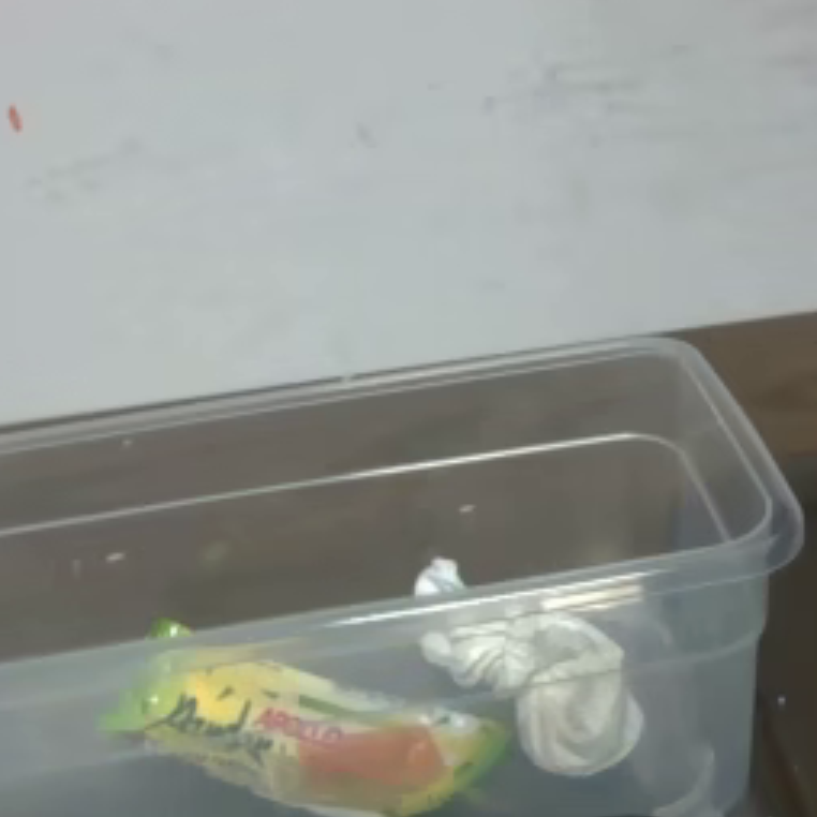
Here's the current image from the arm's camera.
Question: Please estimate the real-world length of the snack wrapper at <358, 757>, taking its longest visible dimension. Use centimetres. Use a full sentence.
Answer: Based on the photo, the length of the snack wrapper at <358, 757> is estimated at 9 cm.

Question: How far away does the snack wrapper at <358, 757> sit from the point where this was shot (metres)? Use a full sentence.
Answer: Seen from the camera, the snack wrapper at <358, 757> lies at a depth of 0.26 m.

